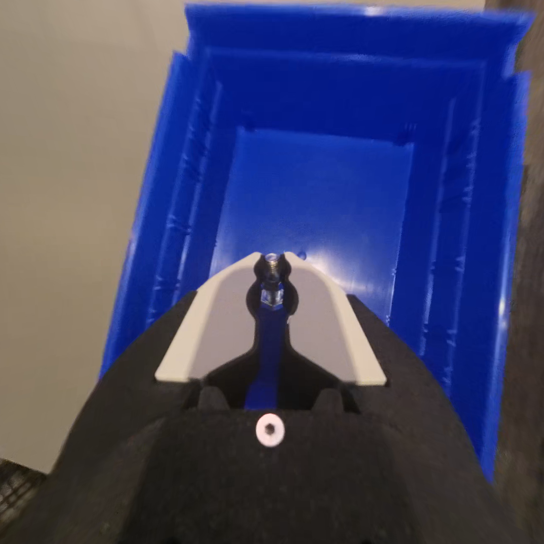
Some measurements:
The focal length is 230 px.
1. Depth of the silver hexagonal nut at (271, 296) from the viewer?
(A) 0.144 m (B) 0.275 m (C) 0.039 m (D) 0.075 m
A
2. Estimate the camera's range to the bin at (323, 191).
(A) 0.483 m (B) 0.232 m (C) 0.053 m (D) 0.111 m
B
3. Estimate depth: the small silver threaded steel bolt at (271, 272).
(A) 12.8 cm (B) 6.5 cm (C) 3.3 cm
A
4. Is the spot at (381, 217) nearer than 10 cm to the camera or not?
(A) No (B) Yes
A
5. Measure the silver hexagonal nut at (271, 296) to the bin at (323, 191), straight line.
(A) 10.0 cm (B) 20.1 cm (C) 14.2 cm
C
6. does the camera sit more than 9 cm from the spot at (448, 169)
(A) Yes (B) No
A
